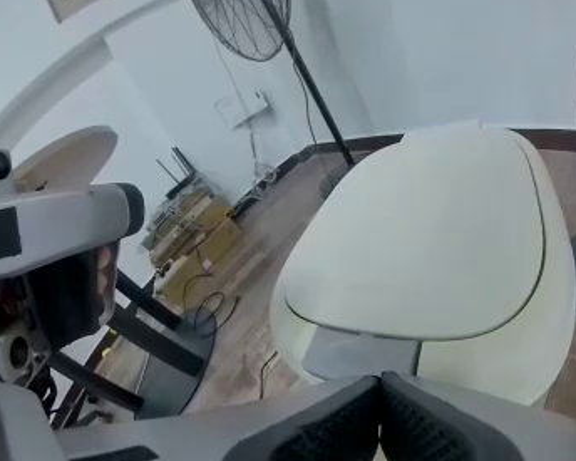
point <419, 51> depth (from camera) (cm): 86
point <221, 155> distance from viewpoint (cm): 192
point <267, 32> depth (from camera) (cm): 103
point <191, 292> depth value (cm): 149
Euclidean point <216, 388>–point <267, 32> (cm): 141
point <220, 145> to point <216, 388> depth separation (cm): 109
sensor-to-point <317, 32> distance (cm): 123
